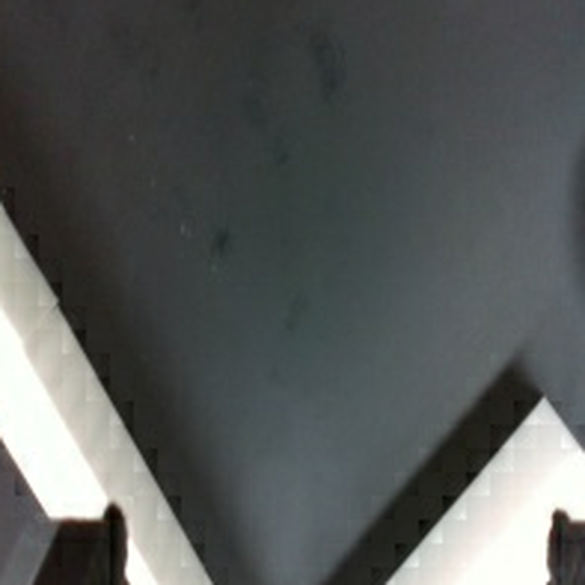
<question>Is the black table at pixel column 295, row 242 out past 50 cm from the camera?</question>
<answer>no</answer>
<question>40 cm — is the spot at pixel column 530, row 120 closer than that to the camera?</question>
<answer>yes</answer>
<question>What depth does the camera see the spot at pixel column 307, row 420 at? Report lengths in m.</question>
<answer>about 0.210 m</answer>
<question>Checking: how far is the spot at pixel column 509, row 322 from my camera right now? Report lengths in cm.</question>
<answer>about 20.4 cm</answer>
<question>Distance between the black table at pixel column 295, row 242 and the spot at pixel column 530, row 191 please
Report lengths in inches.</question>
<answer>about 3.9 in</answer>
